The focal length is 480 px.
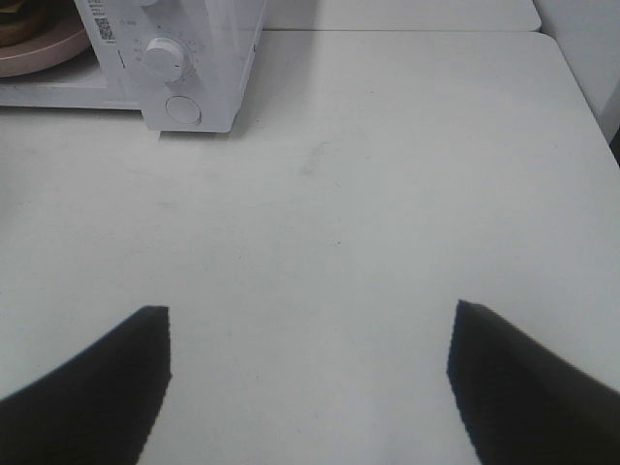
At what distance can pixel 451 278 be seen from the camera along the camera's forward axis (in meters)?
0.418

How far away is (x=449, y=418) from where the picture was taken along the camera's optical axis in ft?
1.127

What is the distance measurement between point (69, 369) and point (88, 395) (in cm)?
1.1

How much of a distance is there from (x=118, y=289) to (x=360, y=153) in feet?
0.906

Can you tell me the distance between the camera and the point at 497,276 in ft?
1.375

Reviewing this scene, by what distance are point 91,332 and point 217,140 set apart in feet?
0.798

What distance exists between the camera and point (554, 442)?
76 millimetres

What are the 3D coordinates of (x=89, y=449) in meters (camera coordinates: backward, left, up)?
(-0.079, 0.035, -0.038)

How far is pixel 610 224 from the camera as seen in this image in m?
0.455

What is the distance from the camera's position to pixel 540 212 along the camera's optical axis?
46.5 centimetres

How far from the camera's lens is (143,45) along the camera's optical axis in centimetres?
45.2

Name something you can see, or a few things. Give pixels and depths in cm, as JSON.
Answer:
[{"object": "plate", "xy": [34, 49], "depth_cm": 56.8}]

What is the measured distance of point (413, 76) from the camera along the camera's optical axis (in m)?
0.615

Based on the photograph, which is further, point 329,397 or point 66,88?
point 66,88

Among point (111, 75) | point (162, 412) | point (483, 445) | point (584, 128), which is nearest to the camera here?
point (483, 445)

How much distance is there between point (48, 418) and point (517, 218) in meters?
0.457

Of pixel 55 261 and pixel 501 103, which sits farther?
pixel 501 103

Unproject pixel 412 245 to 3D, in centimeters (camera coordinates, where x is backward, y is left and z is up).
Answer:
(-44.2, -9.4, -2.9)
